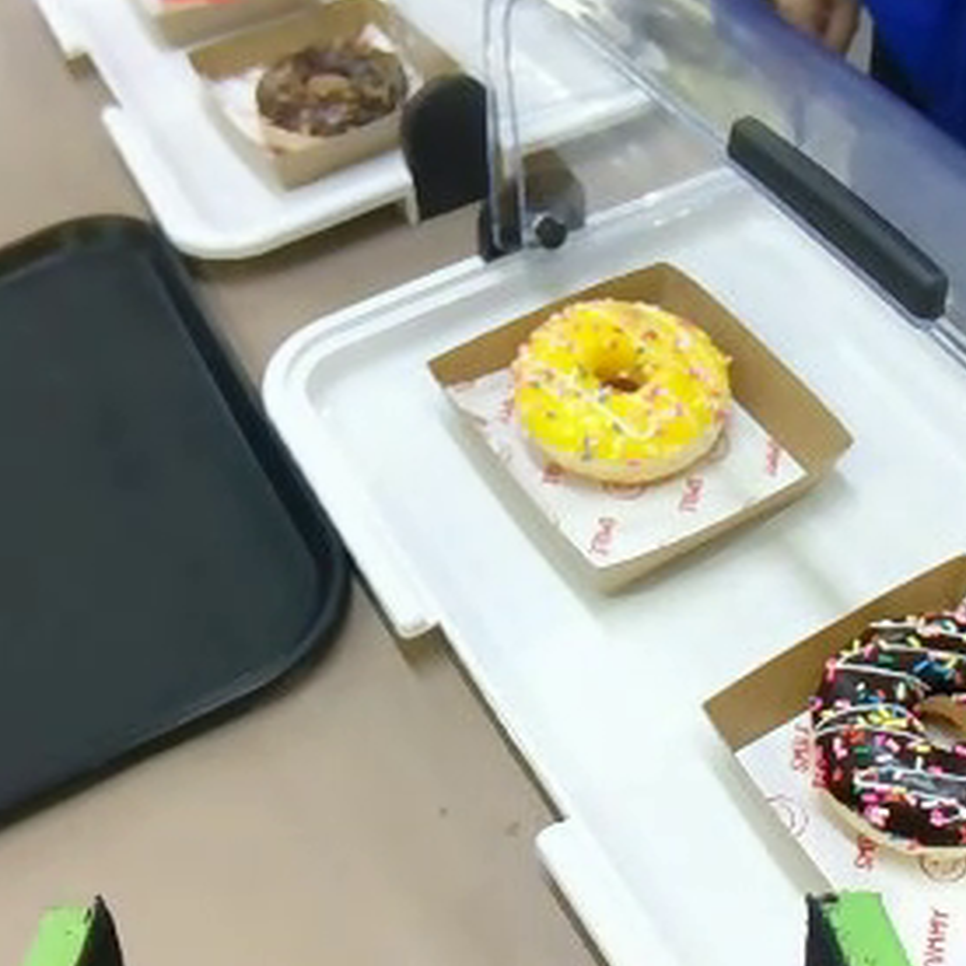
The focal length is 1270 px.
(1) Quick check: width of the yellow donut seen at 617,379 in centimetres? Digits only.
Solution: 9.1
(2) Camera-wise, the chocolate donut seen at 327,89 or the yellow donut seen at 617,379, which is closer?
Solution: yellow donut
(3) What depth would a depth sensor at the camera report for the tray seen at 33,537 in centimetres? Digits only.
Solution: 54.5
